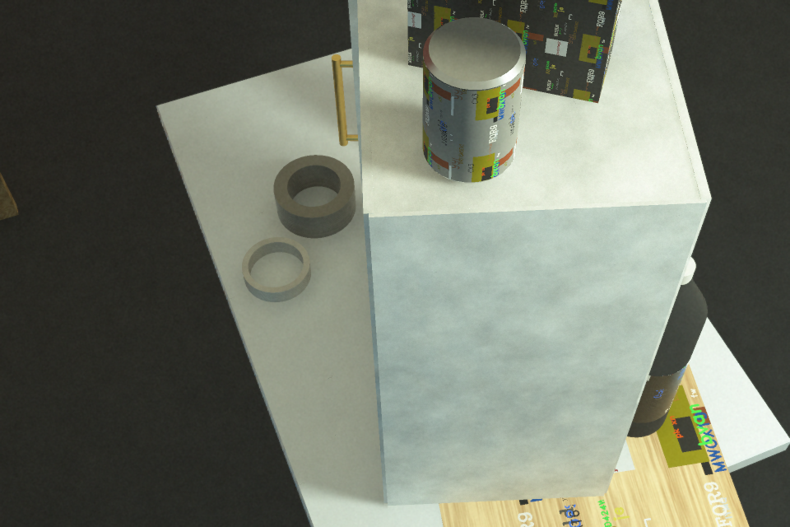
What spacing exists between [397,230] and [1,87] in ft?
6.83

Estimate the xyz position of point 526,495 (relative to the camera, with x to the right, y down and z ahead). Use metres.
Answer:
(0.156, 0.276, 1.265)

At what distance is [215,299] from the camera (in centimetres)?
224.8

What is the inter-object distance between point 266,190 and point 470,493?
56.1 cm

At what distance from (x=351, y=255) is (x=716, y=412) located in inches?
20.82

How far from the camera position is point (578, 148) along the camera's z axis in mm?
849

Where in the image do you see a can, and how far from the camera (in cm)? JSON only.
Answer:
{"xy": [471, 98], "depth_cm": 74.9}

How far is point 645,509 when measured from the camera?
1.26 m

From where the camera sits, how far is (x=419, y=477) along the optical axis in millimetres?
1210

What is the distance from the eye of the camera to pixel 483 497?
1266 mm

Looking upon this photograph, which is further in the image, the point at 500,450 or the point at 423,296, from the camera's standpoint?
the point at 500,450

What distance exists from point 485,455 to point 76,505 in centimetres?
110.0

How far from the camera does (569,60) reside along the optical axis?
0.85 m

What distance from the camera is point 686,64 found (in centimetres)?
262.2

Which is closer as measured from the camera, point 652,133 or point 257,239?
point 652,133

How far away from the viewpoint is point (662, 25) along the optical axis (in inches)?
36.55

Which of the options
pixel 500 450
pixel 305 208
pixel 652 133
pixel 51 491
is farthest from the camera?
pixel 51 491

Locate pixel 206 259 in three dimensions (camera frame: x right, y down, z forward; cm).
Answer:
(-41.1, -0.8, 230.8)
